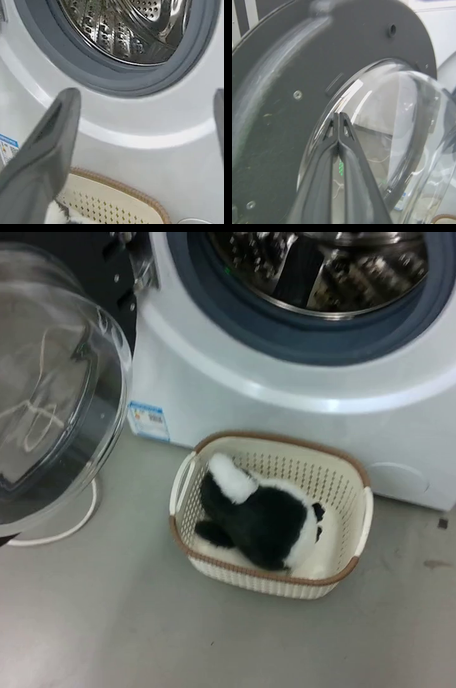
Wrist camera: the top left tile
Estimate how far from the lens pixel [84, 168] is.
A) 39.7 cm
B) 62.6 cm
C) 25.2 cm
B
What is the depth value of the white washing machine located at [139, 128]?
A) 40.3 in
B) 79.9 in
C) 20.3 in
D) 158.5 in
C
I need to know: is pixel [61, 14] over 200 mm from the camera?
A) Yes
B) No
A
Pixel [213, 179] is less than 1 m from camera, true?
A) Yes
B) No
A
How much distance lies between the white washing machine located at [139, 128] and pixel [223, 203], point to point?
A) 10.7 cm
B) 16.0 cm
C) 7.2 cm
B
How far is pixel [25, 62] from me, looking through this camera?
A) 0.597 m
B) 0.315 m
A
